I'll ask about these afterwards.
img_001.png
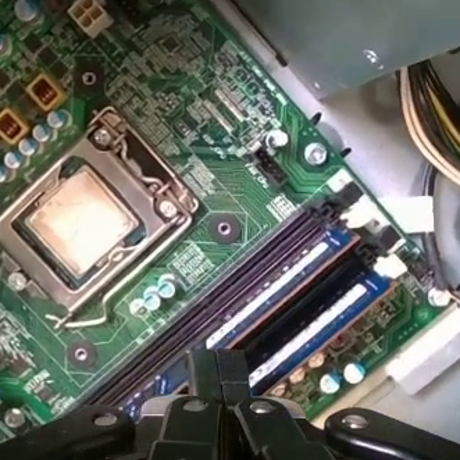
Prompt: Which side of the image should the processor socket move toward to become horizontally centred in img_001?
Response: right

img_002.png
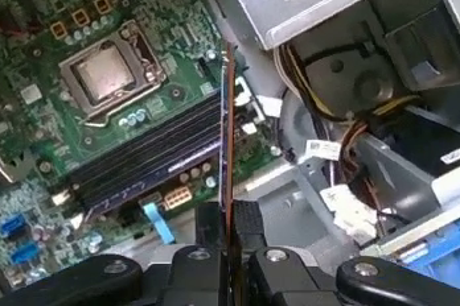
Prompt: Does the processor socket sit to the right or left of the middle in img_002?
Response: left

